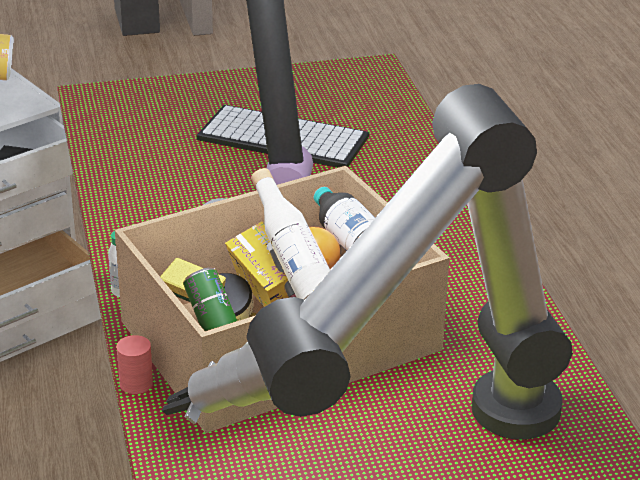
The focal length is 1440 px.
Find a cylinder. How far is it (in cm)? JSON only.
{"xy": [135, 364], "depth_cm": 206.8}
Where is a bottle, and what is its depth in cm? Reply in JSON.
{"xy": [290, 237], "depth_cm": 207.2}
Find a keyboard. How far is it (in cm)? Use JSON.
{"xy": [314, 136], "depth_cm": 270.9}
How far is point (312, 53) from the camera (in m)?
4.517
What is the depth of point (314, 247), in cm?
207.1
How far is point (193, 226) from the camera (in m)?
2.210
